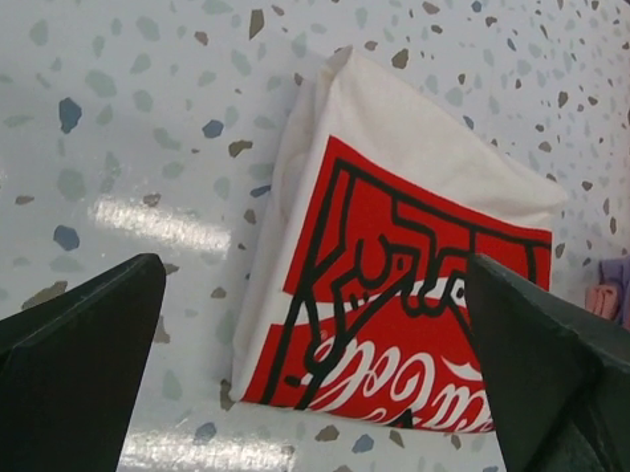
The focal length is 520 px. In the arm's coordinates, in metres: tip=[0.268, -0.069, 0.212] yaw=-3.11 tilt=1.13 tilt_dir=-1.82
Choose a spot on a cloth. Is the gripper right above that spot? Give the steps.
Cloth: at (389, 191)
Spot straight below the gripper: (156, 279)
Gap right in the picture ≈ 0.150 m
Gap up in the picture ≈ 0.062 m
Picture right, in the arm's axes = (cos(yaw), sin(yaw)) = (cos(-3.11), sin(-3.11)) = (-1.000, -0.032)
Picture up, in the arm's axes = (-sin(yaw), cos(yaw)) = (0.032, -1.000)
Move = gap right × picture right + gap up × picture up = 0.150 × (-1.000, -0.032) + 0.062 × (0.032, -1.000) = (-0.148, -0.067) m
New position = tip + move = (0.268, -0.069) + (-0.148, -0.067) = (0.120, -0.136) m
Length of the move = √((-0.148)² + (-0.067)²) = 0.162 m
Lined up (within 0.02 m)? 0.162 ≥ 0.02, so no
